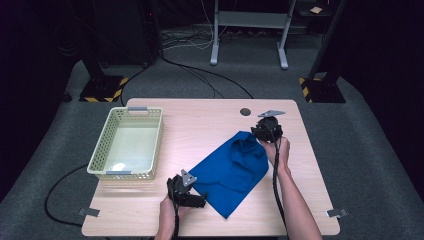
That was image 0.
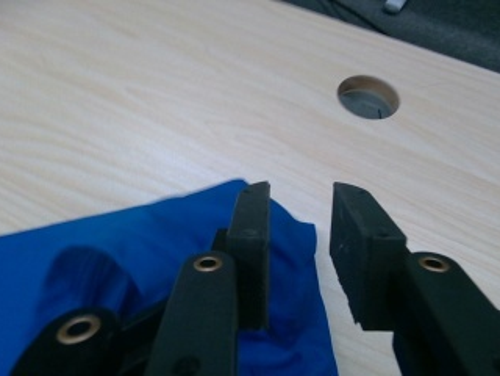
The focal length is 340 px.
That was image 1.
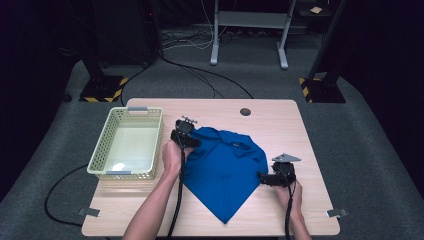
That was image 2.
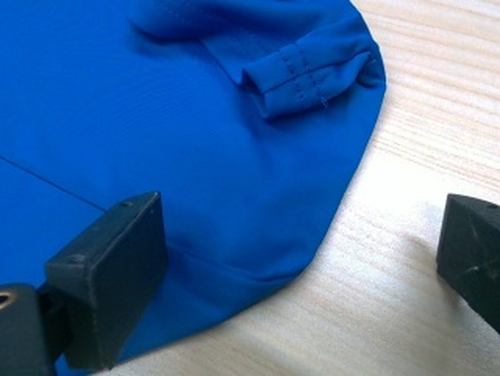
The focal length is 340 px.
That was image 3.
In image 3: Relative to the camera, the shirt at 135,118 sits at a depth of 5 inches.
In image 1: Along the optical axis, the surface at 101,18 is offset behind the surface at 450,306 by 10 inches.
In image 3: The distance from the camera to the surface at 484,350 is 3 inches.
